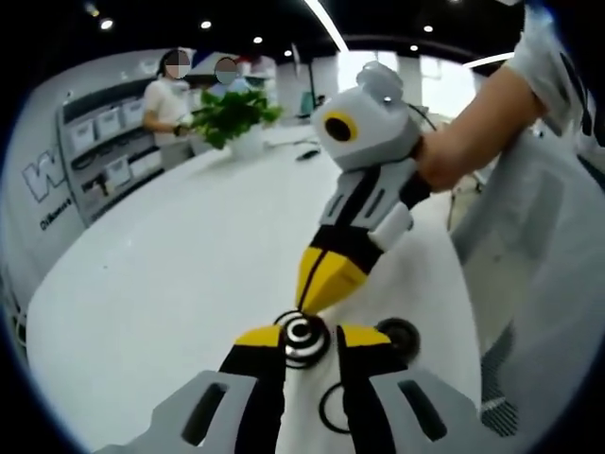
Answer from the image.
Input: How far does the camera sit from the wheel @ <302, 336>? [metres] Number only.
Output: 0.137
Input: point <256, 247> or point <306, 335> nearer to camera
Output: point <306, 335>
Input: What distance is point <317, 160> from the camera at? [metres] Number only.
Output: 0.578
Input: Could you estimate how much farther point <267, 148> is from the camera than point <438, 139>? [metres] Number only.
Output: 0.697
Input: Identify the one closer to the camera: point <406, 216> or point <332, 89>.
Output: point <406, 216>
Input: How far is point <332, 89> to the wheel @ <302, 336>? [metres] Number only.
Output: 4.707
